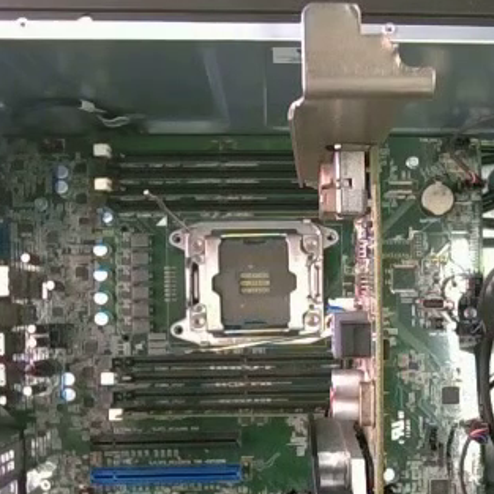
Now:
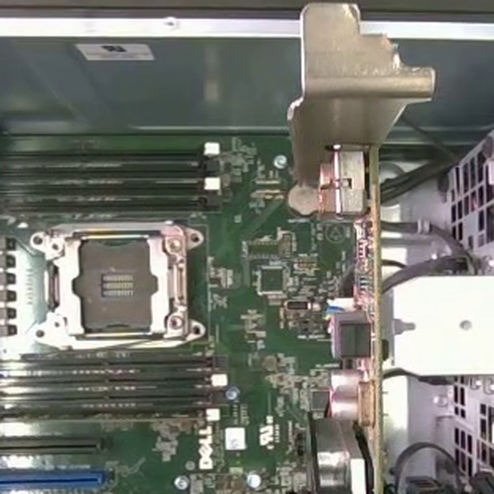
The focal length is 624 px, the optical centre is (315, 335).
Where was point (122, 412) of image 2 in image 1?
[261, 407]
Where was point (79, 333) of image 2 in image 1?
[218, 330]
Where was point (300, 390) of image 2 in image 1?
[431, 386]
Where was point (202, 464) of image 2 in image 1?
hidden
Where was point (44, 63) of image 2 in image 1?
[234, 66]
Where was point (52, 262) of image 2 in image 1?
[192, 260]
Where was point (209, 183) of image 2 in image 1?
hidden
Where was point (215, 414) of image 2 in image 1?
hidden
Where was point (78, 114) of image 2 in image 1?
[227, 115]
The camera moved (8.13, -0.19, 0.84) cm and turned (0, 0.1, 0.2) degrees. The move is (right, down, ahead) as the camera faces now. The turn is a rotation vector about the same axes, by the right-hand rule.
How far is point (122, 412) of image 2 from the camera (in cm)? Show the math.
In image 1: (261, 407)
Lens distortion: small
With the camera's turn undone = (261, 407) rotated by (0, -0.1, -0.2) degrees = (260, 407)
Shift in x = 260 - 122 = 138 px
Pixels from centre = 260 - 315 = -55 px
Depth = (focal length × move right - pixels from centre × move ahead) / shift = (624 × 8.13 - (-55) × 0.84) / 138 = (5073.12 - (-46.2)) / 138 = 5119.32 / 138 = 37.1 cm
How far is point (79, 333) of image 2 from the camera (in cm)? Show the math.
In image 1: (218, 330)
Lens distortion: small
With the camera's turn undone = (218, 330) rotated by (0, -0.1, -0.2) degrees = (217, 330)
Shift in x = 217 - 79 = 138 px
Pixels from centre = 217 - 315 = -98 px
Depth = (focal length × move right - pixels from centre × move ahead) / shift = (624 × 8.13 - (-98) × 0.84) / 138 = (5073.12 - (-82.32)) / 138 = 5155.44 / 138 = 37.4 cm
